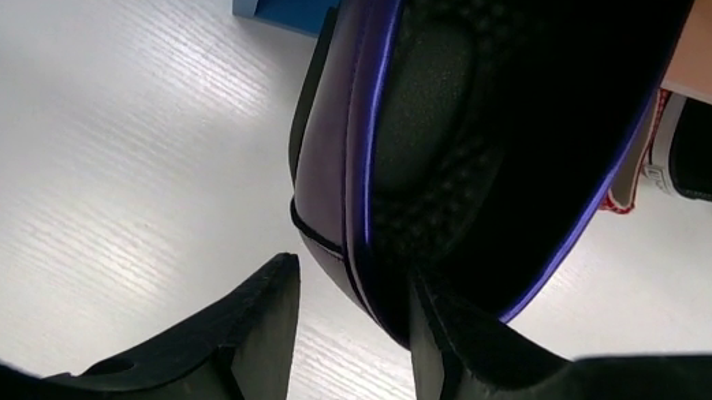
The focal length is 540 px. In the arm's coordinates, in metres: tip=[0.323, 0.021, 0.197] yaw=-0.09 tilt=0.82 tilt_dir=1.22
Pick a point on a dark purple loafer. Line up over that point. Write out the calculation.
Dark purple loafer: at (509, 19)
Where the gripper would land: (350, 263)
Gap right in the image ≈ 0.063 m
Gap up in the image ≈ 0.076 m
Image right, in the arm's axes = (cos(yaw), sin(yaw)) = (cos(-0.09), sin(-0.09)) = (0.996, -0.090)
Image up, in the arm's axes = (-sin(yaw), cos(yaw)) = (0.090, 0.996)
Move = gap right × image right + gap up × image up = 0.063 × (0.996, -0.090) + 0.076 × (0.090, 0.996) = (0.070, 0.070) m
Target = tip + move = (0.323, 0.021) + (0.070, 0.070) = (0.393, 0.091) m
Length of the move = √(0.070² + 0.070²) = 0.099 m
Lined up before the move (within 0.02 m)? 0.099 ≥ 0.02, so no
